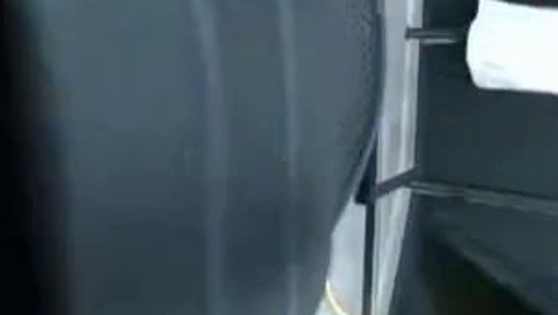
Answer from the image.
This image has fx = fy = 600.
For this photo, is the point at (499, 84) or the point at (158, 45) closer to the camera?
point at (158, 45)

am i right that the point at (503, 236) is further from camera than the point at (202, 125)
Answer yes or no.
yes

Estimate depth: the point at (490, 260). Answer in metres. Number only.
0.1

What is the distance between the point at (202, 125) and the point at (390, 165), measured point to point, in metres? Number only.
2.2

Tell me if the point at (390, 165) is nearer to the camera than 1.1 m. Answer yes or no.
no

